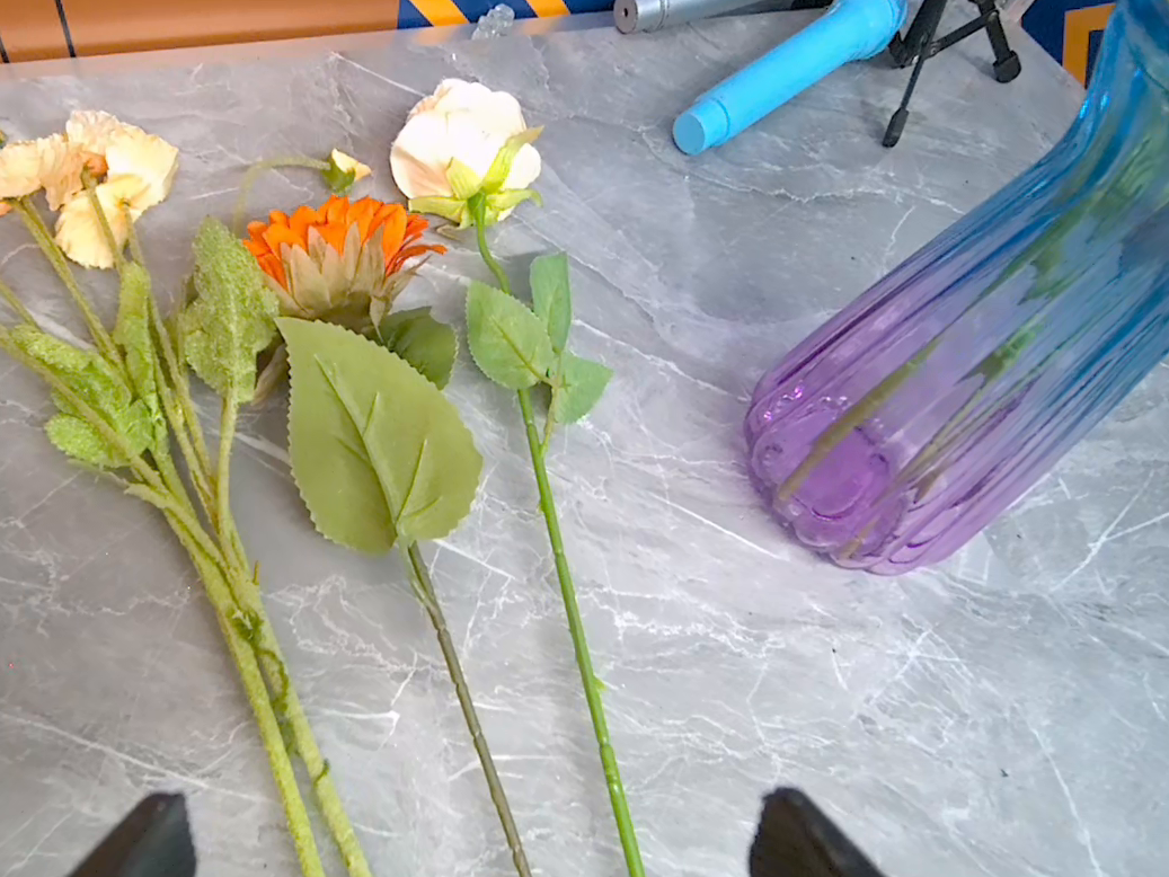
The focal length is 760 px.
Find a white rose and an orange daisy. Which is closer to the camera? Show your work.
White rose: at (461, 124), depth ≈ 37.7 cm
Orange daisy: at (341, 256), depth ≈ 29.9 cm
Depths: 29.9 < 37.7
Closer to the camera: orange daisy
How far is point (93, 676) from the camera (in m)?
0.270
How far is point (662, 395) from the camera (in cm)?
37.9
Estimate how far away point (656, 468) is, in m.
0.356
